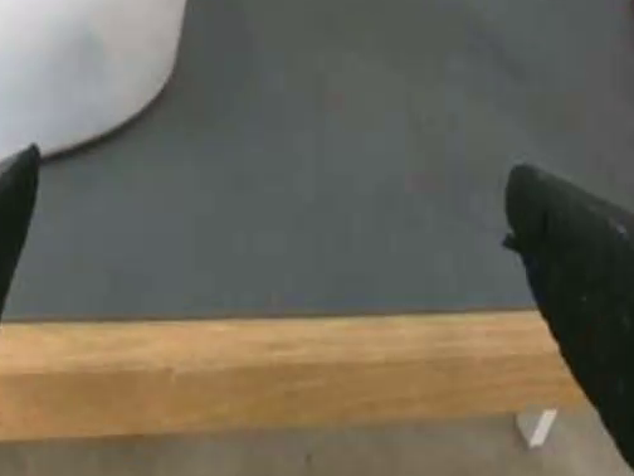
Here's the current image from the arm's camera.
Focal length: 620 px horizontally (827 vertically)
Prompt: Let me know the depth of point (570, 426).
A. 41 cm
B. 91 cm
C. 135 cm
D. 61 cm
Response: C. 135 cm

Prompt: Let me know the depth of point (88, 355).
A. 11 cm
B. 18 cm
Response: B. 18 cm

Prompt: Let me know the depth of point (47, 85).
A. 95 cm
B. 45 cm
C. 203 cm
D. 21 cm
Response: D. 21 cm

Prompt: Let me know the depth of point (73, 68).
A. 22 cm
B. 7 cm
C. 37 cm
D. 13 cm
Response: A. 22 cm

Prompt: Let me know the depth of point (37, 78).
A. 11 cm
B. 21 cm
C. 40 cm
Response: B. 21 cm

Prompt: Let me know the depth of point (14, 304).
A. 9 cm
B. 18 cm
C. 72 cm
D. 36 cm
Response: B. 18 cm

Prompt: What's the range from the camera to point (244, 340)?
A. 34 cm
B. 11 cm
C. 20 cm
Response: C. 20 cm

Prompt: In three-dimensional space, how far apart are point (244, 340) and point (14, 304)?
A. 11 cm
B. 7 cm
C. 5 cm
Response: B. 7 cm

